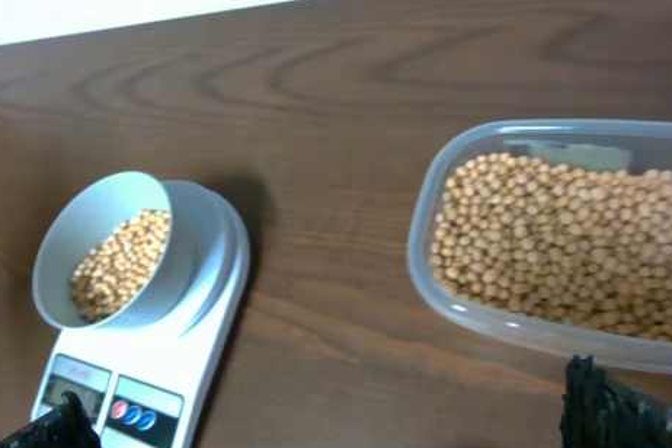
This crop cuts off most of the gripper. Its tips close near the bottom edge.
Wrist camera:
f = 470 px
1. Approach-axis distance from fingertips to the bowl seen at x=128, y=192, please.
10.8 in
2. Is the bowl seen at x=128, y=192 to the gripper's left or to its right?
left
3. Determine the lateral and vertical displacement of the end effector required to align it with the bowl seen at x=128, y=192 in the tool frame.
left 5.6 in; down 1.3 in
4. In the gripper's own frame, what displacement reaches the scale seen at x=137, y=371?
left 5.2 in; down 5.9 in; forward 8.2 in
